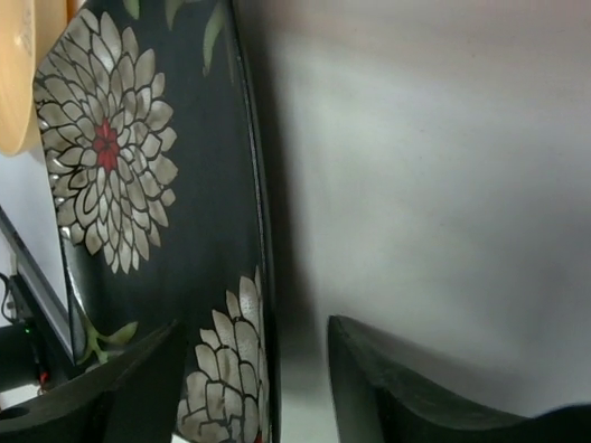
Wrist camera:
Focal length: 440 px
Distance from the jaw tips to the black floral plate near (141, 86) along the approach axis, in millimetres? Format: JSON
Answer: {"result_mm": 117}
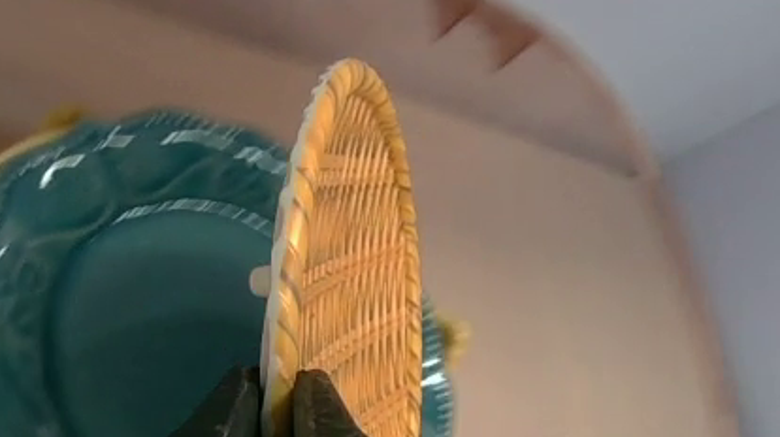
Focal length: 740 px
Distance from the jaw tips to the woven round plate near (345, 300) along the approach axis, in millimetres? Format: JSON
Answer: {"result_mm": 31}
